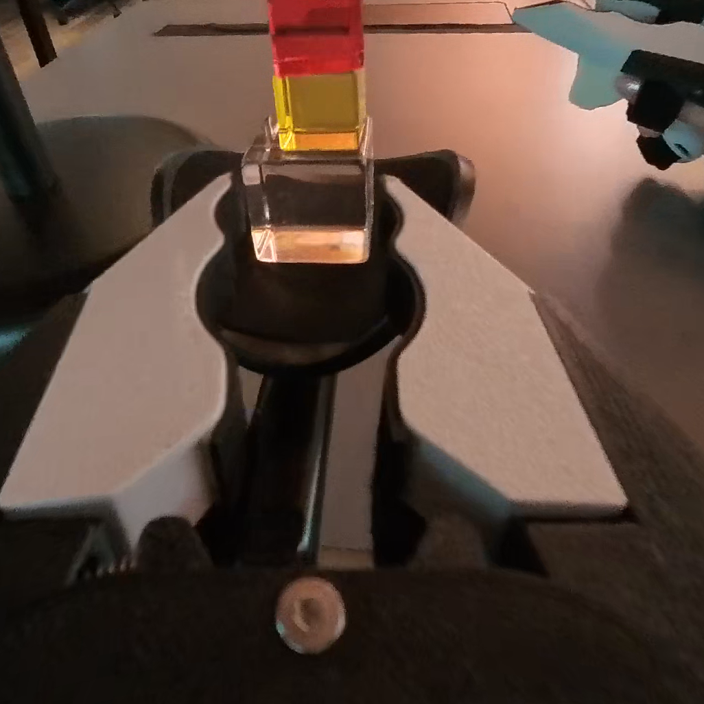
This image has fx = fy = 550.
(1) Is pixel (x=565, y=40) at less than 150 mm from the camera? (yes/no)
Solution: No.
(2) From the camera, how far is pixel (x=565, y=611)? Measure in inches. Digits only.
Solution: 2.3
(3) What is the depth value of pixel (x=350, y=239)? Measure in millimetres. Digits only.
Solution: 132
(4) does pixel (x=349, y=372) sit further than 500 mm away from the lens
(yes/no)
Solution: No.
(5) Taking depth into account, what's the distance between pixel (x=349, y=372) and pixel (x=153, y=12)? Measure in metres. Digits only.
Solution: 0.704
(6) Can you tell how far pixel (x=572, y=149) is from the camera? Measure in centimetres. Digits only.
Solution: 38.8
